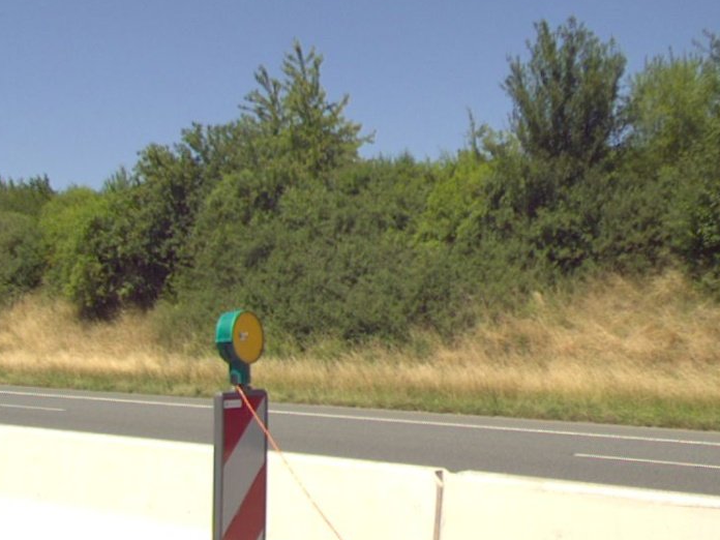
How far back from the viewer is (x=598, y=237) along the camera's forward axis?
31.2 meters

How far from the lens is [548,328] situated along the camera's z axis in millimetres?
28754

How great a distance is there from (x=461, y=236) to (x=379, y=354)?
485 cm

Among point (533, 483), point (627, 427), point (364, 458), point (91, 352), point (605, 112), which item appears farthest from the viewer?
point (91, 352)

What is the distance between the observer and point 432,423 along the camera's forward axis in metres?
21.6

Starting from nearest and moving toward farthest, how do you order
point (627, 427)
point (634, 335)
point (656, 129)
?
point (627, 427)
point (634, 335)
point (656, 129)

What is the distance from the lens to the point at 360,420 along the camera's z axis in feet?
73.0

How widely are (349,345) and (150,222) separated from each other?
13372 millimetres

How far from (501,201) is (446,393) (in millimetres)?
9377

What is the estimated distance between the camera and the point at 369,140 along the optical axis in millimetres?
41583

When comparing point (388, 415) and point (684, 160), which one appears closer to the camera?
point (388, 415)

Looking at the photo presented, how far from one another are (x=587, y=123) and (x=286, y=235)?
10.9 metres

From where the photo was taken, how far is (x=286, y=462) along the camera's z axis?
12.7 meters

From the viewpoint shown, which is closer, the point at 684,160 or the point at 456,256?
the point at 684,160

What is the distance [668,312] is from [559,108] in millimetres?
7925

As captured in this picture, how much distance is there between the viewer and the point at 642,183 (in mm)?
34338

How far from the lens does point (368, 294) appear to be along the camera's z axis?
3219 cm

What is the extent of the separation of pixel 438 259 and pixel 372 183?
562 cm

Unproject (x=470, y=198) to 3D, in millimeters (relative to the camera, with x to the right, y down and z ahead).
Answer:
(3557, -2242, 33686)

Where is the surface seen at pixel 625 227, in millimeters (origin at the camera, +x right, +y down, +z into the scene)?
(7717, -1212, 30318)

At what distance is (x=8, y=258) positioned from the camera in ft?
162

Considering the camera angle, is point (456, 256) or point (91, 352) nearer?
point (456, 256)

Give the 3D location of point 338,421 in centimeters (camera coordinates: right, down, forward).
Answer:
(-45, 307, 2134)
